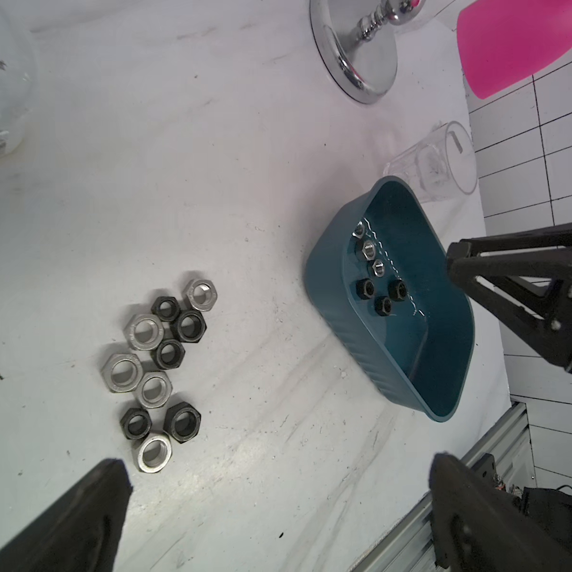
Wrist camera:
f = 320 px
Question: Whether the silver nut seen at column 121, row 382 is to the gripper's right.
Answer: No

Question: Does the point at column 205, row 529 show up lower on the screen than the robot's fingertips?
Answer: Yes

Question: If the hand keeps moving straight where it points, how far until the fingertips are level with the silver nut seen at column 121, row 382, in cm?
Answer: 10.6 cm

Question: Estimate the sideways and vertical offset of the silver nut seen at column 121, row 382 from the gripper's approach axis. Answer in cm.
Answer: 10.1 cm left, then 6.6 cm down

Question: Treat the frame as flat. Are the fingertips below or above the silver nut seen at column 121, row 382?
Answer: Below

